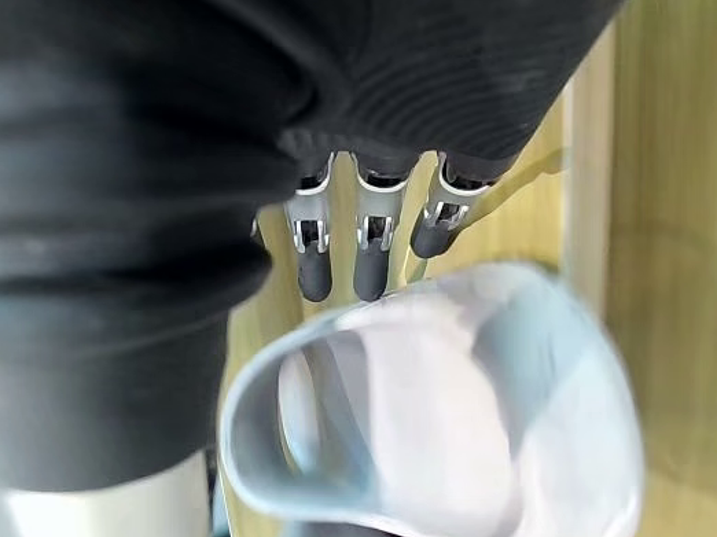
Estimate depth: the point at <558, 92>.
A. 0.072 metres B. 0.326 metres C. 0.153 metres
A. 0.072 metres
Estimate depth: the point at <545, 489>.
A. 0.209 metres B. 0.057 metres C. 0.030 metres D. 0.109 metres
D. 0.109 metres
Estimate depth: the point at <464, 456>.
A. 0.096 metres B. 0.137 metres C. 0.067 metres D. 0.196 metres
B. 0.137 metres
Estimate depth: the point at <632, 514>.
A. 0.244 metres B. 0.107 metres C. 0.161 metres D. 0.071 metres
B. 0.107 metres
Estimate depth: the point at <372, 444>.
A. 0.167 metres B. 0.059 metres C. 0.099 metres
A. 0.167 metres
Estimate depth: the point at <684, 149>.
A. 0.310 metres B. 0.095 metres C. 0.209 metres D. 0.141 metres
C. 0.209 metres
